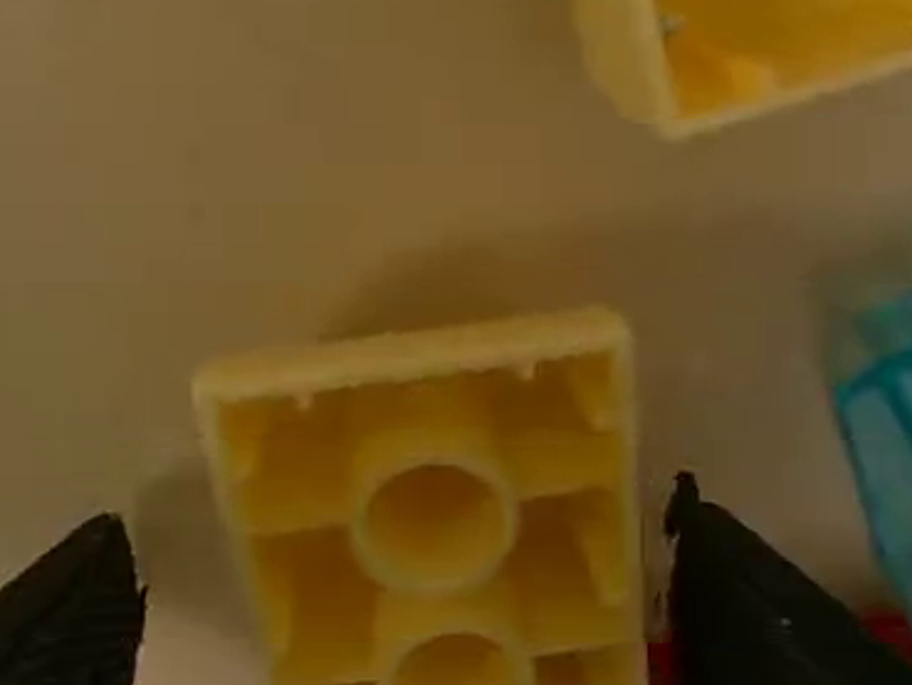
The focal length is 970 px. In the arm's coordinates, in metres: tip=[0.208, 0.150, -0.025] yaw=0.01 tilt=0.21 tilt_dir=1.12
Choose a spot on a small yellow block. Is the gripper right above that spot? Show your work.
Small yellow block: at (443, 661)
Spot straight below the gripper: (406, 562)
Gap right in the picture ≈ 0.002 m
Gap up in the picture ≈ 0.001 m
Picture right, in the arm's axes = (cos(yaw), sin(yaw)) = (cos(0.01), sin(0.01)) = (1.000, 0.010)
Picture up, in the arm's axes = (-sin(yaw), cos(yaw)) = (-0.010, 1.000)
Move = gap right * picture right + gap up * picture up = 0.002 * (1.000, 0.010) + 0.001 * (-0.010, 1.000) = (0.002, 0.001) m
New position = tip + move = (0.208, 0.150) + (0.002, 0.001) = (0.210, 0.151) m
Distance to move = sqrt(0.002^2 + 0.001^2) = 0.002 m
Lined up (within 0.02 m)? 0.002 < 0.02, so yes
